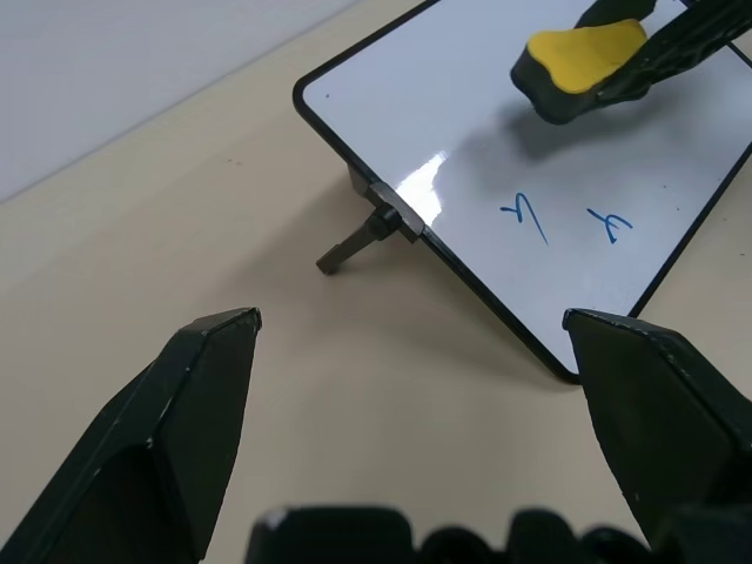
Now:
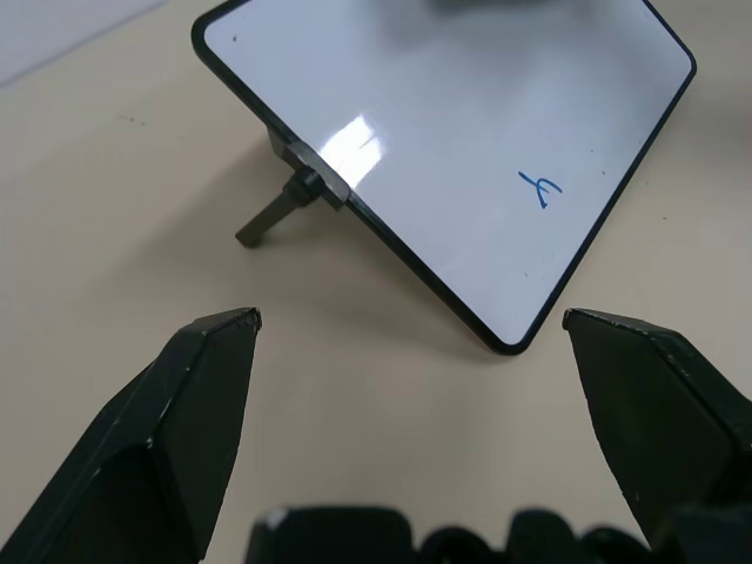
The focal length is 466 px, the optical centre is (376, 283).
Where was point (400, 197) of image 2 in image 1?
[470, 232]
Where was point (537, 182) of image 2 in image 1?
[606, 218]
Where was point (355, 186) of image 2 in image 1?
[430, 222]
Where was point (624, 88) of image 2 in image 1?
[701, 125]
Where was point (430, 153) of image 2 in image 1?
[500, 191]
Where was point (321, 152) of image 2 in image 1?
[398, 190]
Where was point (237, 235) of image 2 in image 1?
[318, 263]
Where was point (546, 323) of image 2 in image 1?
hidden
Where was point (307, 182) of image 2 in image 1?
[386, 218]
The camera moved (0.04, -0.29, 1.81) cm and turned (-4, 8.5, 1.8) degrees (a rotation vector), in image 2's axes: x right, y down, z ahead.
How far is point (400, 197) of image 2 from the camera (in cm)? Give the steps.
In image 1: (470, 232)
Lens distortion: small
Without the rotation = (470, 232) rotated by (4, -8.5, -1.8) degrees = (398, 198)
Parallax in x = 398 - 400 = -2 px, too small to triangulate
Estimated depth ≈ 20.7 cm
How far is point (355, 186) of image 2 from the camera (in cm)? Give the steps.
In image 1: (430, 222)
Lens distortion: small
Without the rotation = (430, 222) rotated by (4, -8.5, -1.8) degrees = (358, 188)
Parallax in x = 358 - 355 = 3 px, too small to triangulate
Estimated depth ≈ 20.0 cm
